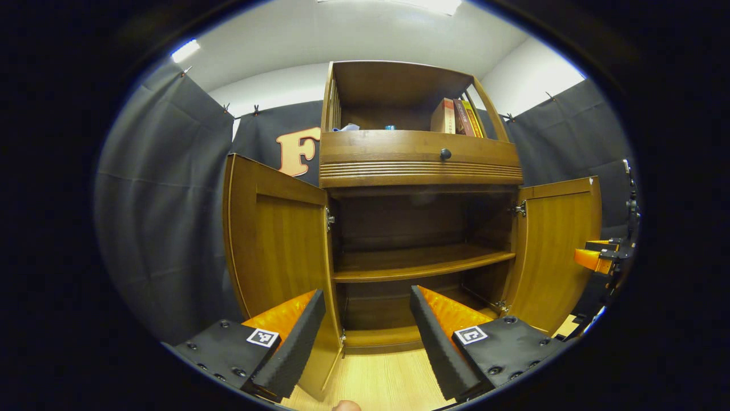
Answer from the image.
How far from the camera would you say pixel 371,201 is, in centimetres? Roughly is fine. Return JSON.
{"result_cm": 73}
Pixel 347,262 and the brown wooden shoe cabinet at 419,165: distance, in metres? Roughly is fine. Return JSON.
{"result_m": 0.37}
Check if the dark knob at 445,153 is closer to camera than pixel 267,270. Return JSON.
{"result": false}
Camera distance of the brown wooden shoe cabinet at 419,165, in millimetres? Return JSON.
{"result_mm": 398}
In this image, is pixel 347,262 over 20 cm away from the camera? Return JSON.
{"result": true}
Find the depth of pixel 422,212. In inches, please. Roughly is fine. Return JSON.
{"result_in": 29}
